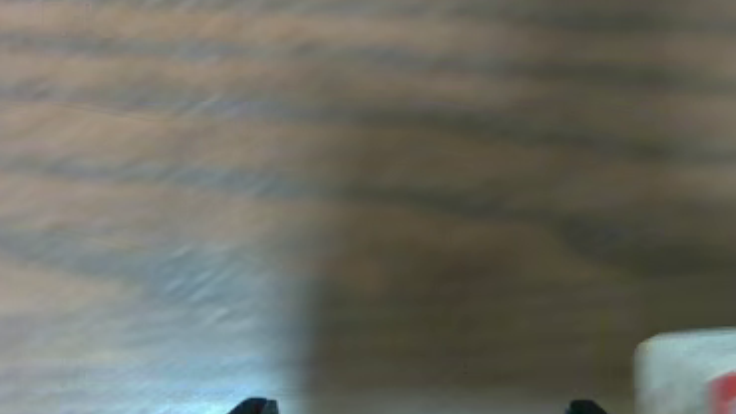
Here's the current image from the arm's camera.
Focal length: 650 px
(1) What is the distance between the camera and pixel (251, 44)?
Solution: approximately 125 mm
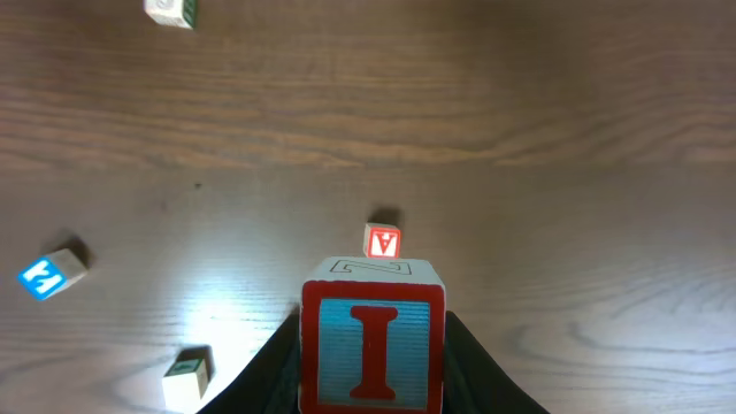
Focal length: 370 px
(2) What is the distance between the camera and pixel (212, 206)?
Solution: approximately 364 mm
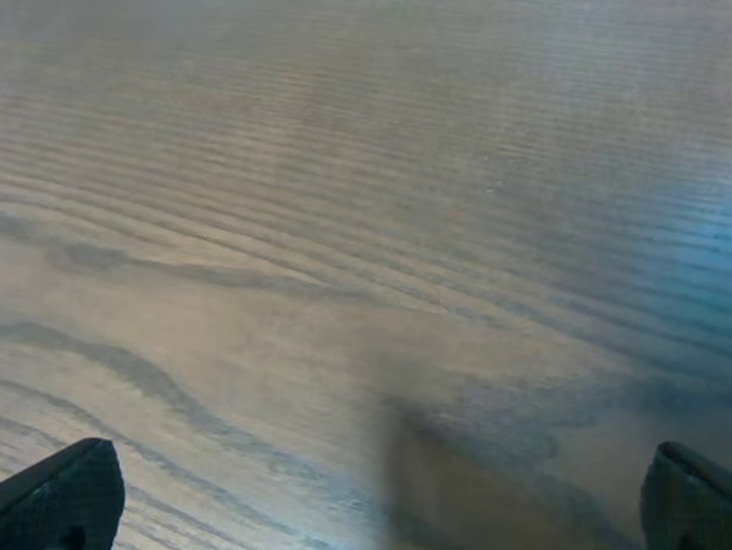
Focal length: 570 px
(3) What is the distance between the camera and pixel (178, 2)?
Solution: approximately 341 mm
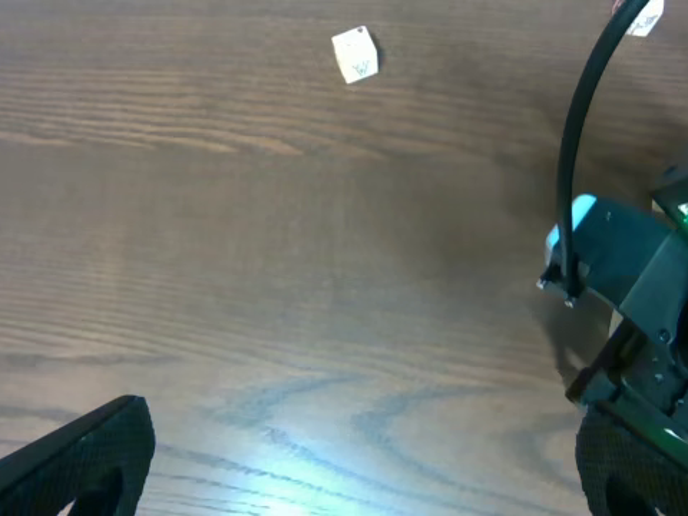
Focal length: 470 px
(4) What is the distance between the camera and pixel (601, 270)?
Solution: approximately 232 mm
